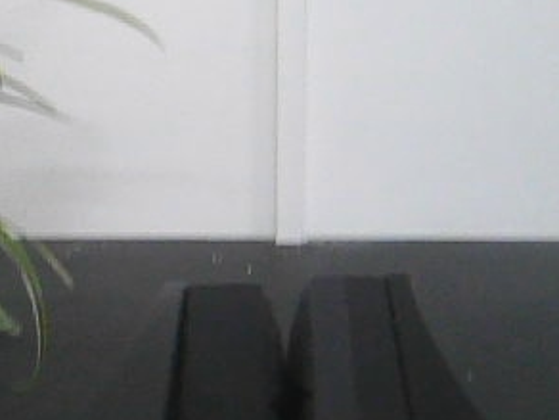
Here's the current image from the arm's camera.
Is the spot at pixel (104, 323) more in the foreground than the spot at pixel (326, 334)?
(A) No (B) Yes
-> (A) No
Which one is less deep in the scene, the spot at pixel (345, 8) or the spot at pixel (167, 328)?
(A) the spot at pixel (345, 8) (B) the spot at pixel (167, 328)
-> (B) the spot at pixel (167, 328)
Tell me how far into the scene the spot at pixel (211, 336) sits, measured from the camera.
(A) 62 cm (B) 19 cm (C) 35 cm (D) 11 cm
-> (D) 11 cm
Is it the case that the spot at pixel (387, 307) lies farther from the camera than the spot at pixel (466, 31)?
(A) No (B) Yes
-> (A) No
